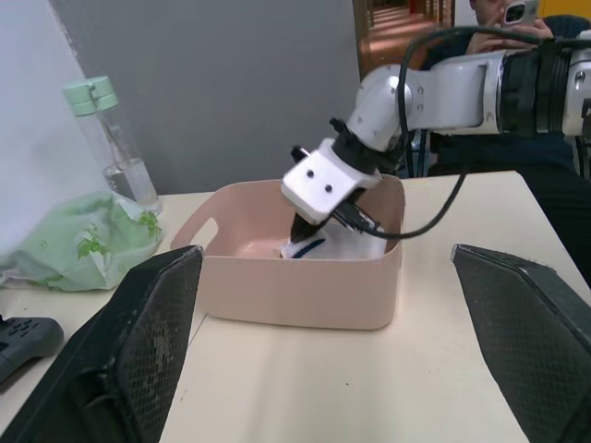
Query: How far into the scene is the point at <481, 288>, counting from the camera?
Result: 8.7 centimeters.
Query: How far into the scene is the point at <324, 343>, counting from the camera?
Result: 35.6 centimeters.
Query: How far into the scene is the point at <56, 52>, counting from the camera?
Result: 71.8 centimeters.
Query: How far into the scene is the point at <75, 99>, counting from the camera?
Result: 57.0 centimeters.
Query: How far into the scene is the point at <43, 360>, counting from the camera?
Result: 42.9 centimeters.
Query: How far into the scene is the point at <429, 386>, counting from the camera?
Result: 29.5 centimeters.
